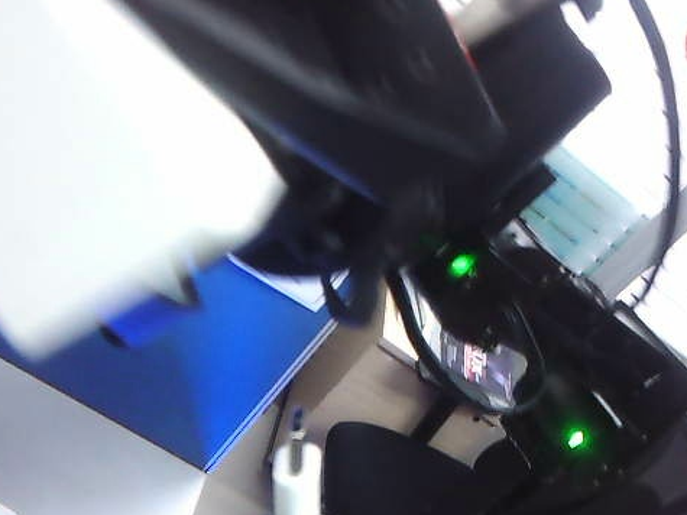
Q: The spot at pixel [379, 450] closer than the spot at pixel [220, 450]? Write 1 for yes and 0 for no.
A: 0
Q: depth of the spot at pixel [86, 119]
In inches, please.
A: Looks like 3.4 in.
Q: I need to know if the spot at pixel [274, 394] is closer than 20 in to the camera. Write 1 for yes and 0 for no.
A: 0
